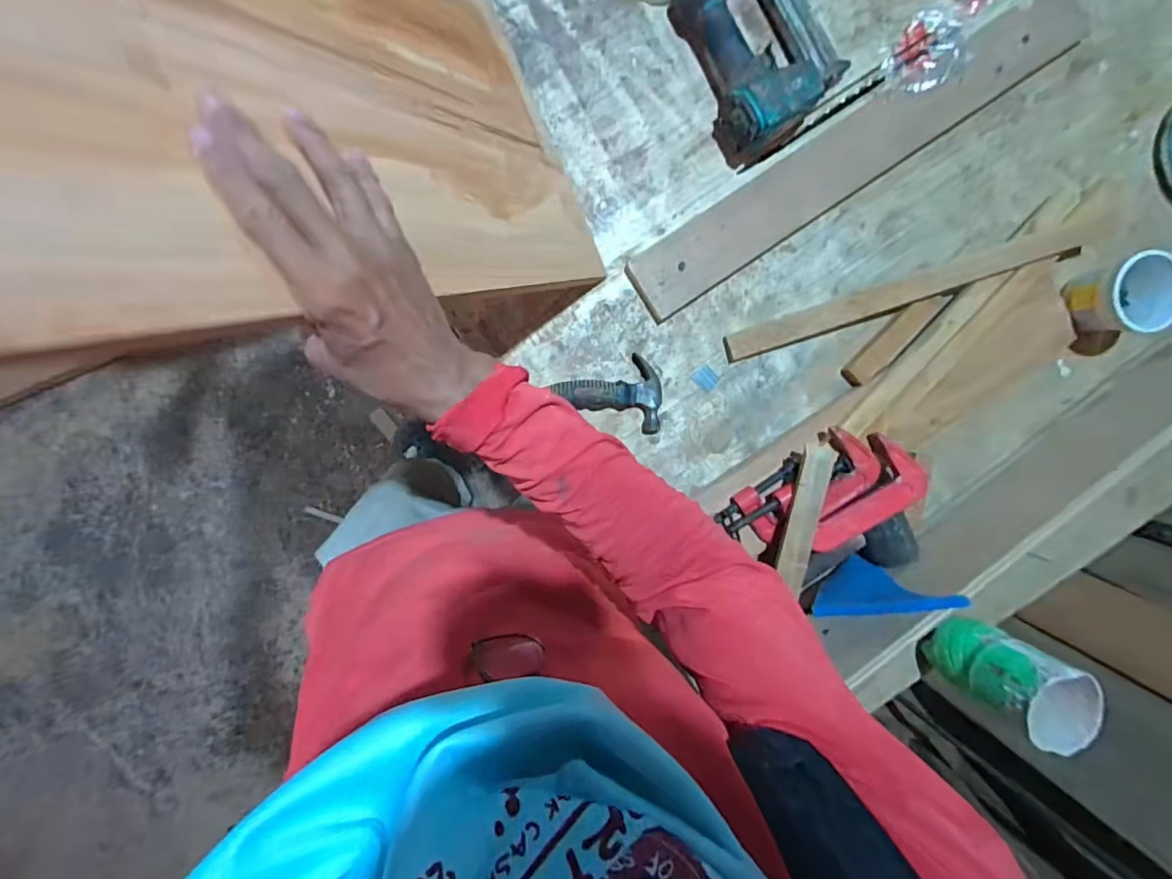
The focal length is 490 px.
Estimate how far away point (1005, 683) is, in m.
0.539
